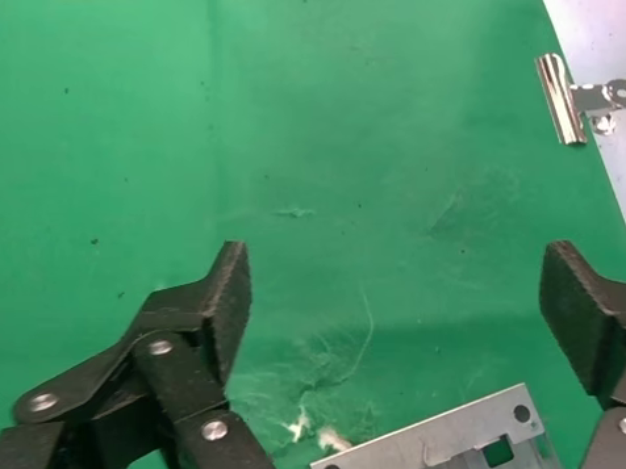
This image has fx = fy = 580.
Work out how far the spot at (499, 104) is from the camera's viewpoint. 37.5 centimeters
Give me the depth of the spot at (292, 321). 30.4 centimeters
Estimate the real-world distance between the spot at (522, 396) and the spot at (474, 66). 22.7 centimeters
